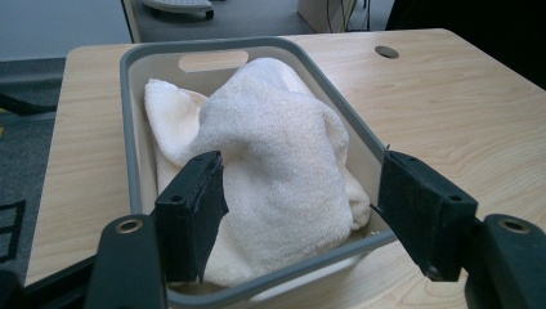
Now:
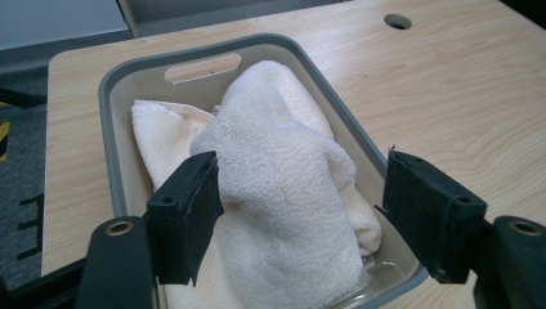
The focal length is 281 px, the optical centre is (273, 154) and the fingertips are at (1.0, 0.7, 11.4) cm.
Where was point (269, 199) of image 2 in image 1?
[272, 140]
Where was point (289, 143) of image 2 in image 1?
[292, 99]
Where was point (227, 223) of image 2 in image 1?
[229, 175]
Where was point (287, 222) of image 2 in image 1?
[287, 161]
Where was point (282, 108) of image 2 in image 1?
[285, 87]
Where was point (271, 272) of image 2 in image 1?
[268, 212]
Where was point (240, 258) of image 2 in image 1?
[239, 203]
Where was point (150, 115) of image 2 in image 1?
[162, 90]
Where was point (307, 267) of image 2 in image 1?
[303, 205]
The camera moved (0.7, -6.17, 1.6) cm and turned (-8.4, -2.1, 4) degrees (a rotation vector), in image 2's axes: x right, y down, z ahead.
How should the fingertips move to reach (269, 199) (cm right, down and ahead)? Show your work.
Same point in image 1: (272, 140)
Lens distortion: small
Without the rotation = (272, 140) rotated by (8.4, 2.1, -4) degrees = (280, 98)
Parallax in y = 98 − 199 = -101 px
Pixels from centre = 98 − 154 = -56 px
Depth = (focal length × move down − pixels from centre × move ahead) / parallax = (281 × (-6.17) − (-56) × 1.6) / (-101) = (-1733.77 − (-89.6)) / (-101) = -1644.17 / (-101) = 16.3 cm
Right of the camera = (x − centre x) × depth / focal length = (269 − 273) × 16.3 / 281 = -0.2 cm
Down from the camera = (y − centre y) × depth / focal length = (199 − 154) × 16.3 / 281 = 2.6 cm
Offset = (right, down, depth) − fingertips = (-0.2, 2.6, 16.3) − (1.0, 0.7, 11.4) = (-1.2, 1.9, 4.9) cm
Would closing now pinch that exact spot? no
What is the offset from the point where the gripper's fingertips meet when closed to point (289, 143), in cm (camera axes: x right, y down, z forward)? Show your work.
Same point in image 1: (292, 99)
Lens distortion: small
Without the rotation = (292, 99) rotated by (8.4, 2.1, -4) degrees = (298, 53)
Parallax in y = 53 − 143 = -90 px
Pixels from centre = 53 − 154 = -101 px
Depth = (focal length × move down − pixels from centre × move ahead) / parallax = (281 × (-6.17) − (-101) × 1.6) / (-90) = (-1733.77 − (-161.6)) / (-90) = -1572.17 / (-90) = 17.5 cm
Right of the camera = (x − centre x) × depth / focal length = (289 − 273) × 17.5 / 281 = 1.0 cm
Down from the camera = (y − centre y) × depth / focal length = (143 − 154) × 17.5 / 281 = -0.7 cm
Offset = (right, down, depth) − fingertips = (1.0, -0.7, 17.5) − (1.0, 0.7, 11.4) = (0.0, -1.4, 6.1) cm
Would closing now pinch that exact spot? no
